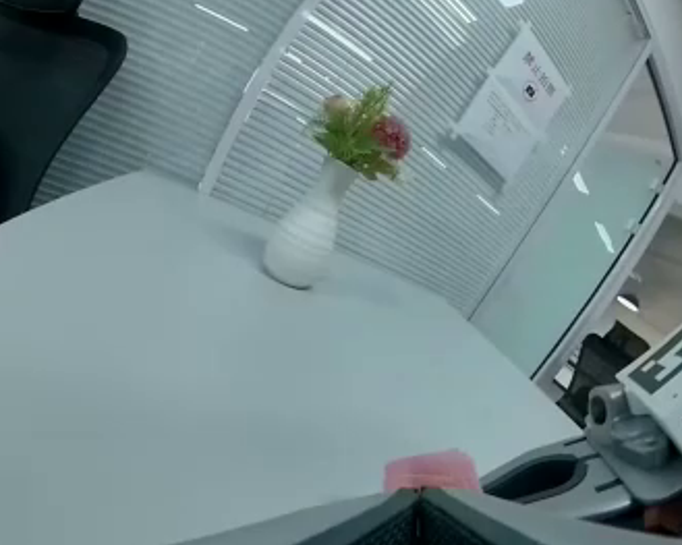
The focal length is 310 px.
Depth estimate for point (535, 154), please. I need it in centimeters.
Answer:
Approximately 107.5 centimeters
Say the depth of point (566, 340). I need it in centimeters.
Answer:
Approximately 163.0 centimeters
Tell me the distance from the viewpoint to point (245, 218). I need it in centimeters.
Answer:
Approximately 80.4 centimeters
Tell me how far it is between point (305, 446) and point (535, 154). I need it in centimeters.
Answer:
Approximately 131.3 centimeters
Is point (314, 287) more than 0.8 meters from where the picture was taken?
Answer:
Nope
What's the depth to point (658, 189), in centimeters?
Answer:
Approximately 143.0 centimeters
